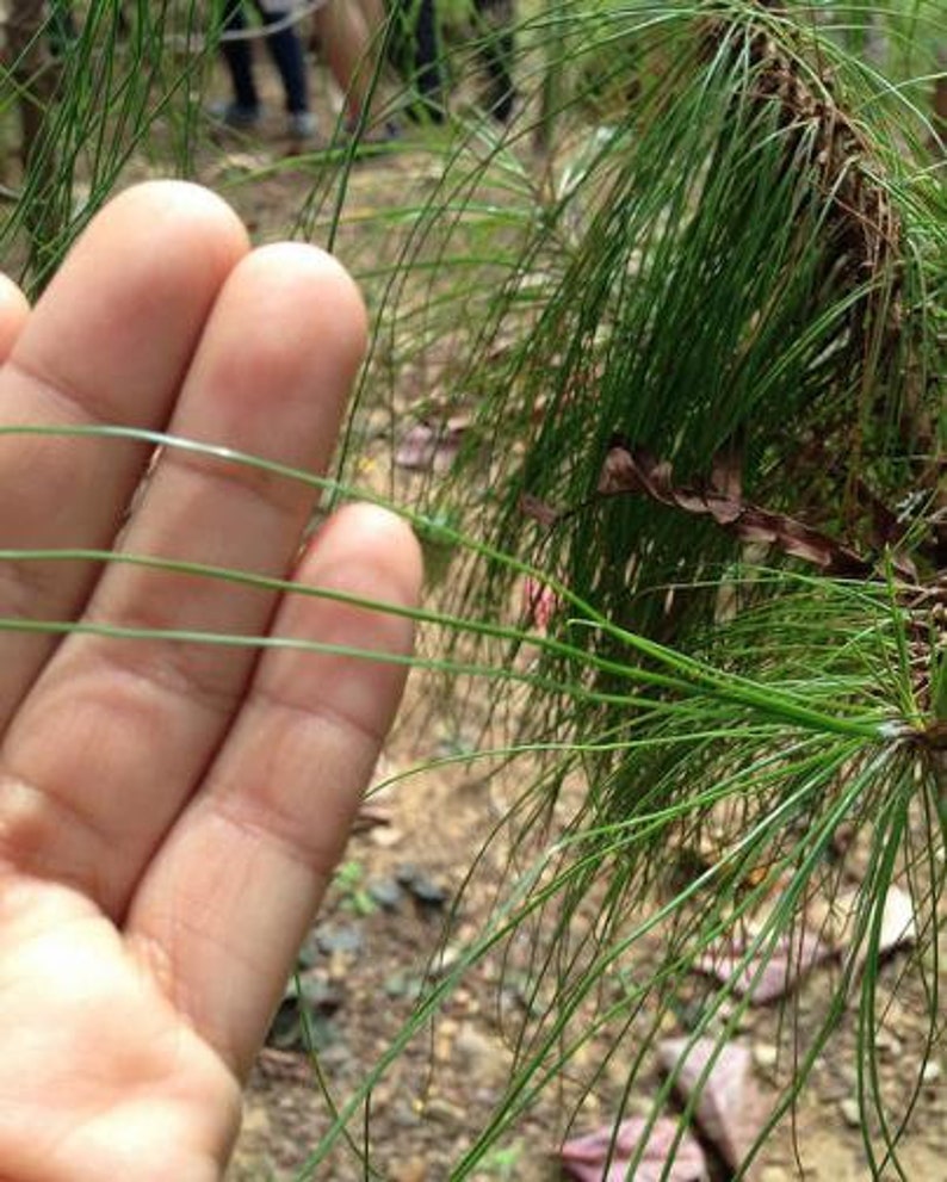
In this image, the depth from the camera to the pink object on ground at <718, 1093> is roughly 4.3 ft.
